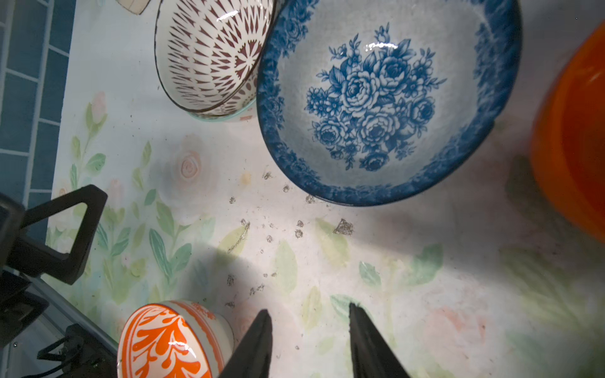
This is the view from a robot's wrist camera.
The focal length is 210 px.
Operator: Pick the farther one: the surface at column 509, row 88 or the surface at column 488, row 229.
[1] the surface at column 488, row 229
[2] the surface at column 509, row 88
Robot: 1
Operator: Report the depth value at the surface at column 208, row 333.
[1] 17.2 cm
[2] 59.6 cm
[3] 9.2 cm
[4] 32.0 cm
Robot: 1
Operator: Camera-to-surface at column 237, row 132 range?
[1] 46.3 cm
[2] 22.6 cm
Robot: 2
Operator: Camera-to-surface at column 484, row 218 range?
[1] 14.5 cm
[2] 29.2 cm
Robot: 1
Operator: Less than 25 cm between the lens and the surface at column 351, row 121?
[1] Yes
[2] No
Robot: 1
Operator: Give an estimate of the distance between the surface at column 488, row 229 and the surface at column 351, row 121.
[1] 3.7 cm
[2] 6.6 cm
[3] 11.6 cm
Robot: 3
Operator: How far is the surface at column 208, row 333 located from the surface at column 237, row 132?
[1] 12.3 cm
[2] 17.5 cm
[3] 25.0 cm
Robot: 2
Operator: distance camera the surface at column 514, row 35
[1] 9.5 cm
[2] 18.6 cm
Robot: 1
